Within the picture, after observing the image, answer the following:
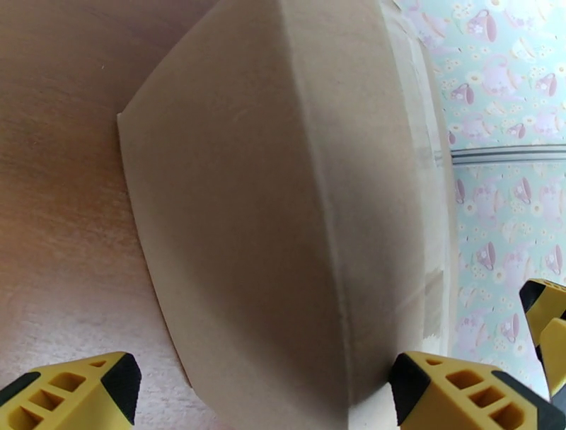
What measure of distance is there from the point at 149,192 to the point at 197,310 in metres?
0.070

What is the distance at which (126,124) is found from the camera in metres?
0.172

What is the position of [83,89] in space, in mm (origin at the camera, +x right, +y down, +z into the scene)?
(-133, -96, 166)

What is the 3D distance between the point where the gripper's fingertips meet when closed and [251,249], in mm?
41

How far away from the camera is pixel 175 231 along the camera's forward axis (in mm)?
141

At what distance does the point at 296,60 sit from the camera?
0.212ft

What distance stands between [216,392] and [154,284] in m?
0.087

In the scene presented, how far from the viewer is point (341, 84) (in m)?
0.071

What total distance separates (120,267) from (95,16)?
202 mm

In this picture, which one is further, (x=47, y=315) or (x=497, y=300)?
(x=497, y=300)

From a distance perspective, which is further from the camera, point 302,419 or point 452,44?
point 452,44

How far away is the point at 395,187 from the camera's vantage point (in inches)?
3.38

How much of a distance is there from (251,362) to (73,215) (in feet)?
0.489

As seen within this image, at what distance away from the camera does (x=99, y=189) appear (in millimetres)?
180

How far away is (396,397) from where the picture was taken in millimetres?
84

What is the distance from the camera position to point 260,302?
9.9cm

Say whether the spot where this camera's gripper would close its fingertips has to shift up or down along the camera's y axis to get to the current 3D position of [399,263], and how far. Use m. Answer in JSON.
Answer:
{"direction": "up", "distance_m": 0.035}

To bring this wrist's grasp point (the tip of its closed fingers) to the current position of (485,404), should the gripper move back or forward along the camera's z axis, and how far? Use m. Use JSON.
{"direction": "back", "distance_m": 0.044}

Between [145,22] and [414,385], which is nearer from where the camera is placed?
[414,385]

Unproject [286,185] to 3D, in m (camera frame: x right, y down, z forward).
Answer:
(0.005, -0.009, 0.076)

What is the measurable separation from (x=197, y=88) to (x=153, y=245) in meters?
0.112

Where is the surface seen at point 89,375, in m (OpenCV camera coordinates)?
(-0.053, 0.046, 0.068)

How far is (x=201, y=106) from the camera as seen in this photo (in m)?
0.096

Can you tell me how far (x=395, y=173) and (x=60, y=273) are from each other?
0.202 meters

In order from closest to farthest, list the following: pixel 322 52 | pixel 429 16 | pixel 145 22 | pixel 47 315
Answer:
pixel 322 52 → pixel 47 315 → pixel 145 22 → pixel 429 16

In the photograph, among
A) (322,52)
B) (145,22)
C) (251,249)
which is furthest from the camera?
(145,22)

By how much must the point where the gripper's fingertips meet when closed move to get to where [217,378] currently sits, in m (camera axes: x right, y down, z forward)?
(-0.032, 0.044, 0.068)
